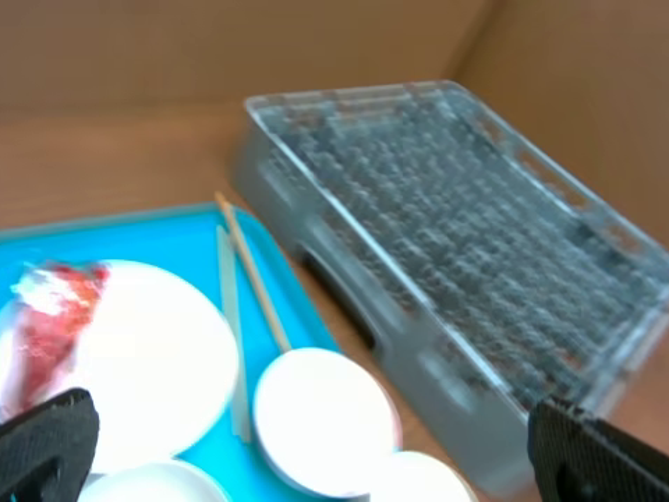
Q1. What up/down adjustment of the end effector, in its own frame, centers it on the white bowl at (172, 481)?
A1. down: 21.1 centimeters

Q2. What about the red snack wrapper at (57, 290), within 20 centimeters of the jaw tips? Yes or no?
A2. no

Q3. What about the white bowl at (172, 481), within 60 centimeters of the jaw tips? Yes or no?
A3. yes

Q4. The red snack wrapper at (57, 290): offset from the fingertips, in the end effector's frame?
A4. left: 21.5 centimeters, down: 12.3 centimeters, forward: 25.3 centimeters

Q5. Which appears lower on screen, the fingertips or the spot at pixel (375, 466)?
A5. the spot at pixel (375, 466)

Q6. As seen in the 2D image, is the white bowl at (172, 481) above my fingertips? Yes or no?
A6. no

